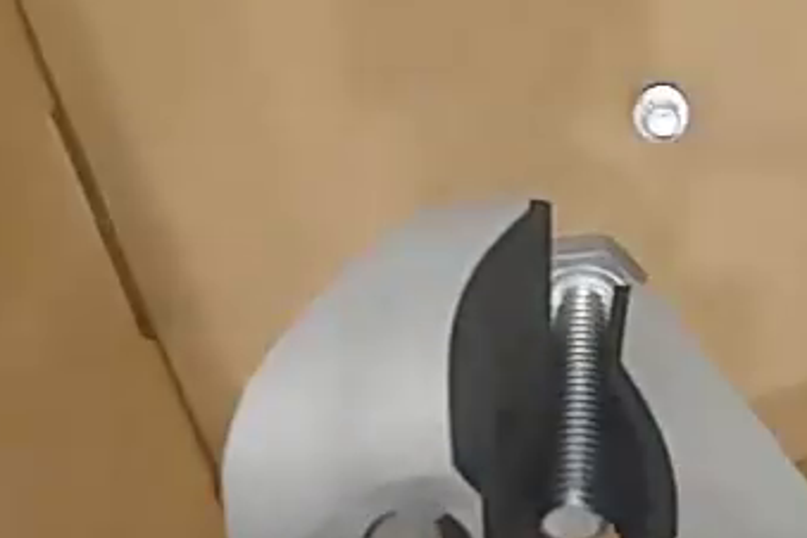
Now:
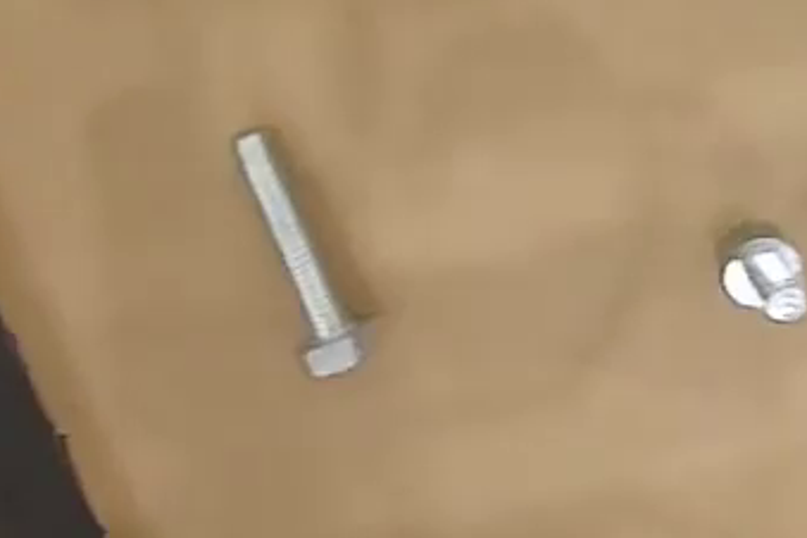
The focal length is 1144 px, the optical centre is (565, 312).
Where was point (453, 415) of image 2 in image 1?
hidden
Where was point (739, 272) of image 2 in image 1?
[645, 119]
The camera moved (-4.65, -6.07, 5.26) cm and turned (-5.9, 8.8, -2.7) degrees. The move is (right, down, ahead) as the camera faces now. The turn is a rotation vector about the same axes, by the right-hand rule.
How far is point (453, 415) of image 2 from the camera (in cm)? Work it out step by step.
Match in image 1: hidden, so can't triangulate
Depth by eye ≈ 20.3 cm
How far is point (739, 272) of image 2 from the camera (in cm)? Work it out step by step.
Match in image 1: (645, 119)
Lens distortion: small
With the camera's turn undone = (645, 119) rotated by (5.9, -8.8, 2.7) degrees = (481, -5)
Shift in y = -5 − 272 = -277 px
Pixels from centre = -5 − 312 = -317 px
Depth = (focal length × move down − pixels from centre × move ahead) ÷ shift = (1144 × (-6.07) − (-317) × 5.26) ÷ (-277) = (-6944.08 − (-1667.42)) ÷ (-277) = -5276.66 ÷ (-277) = 19.0 cm
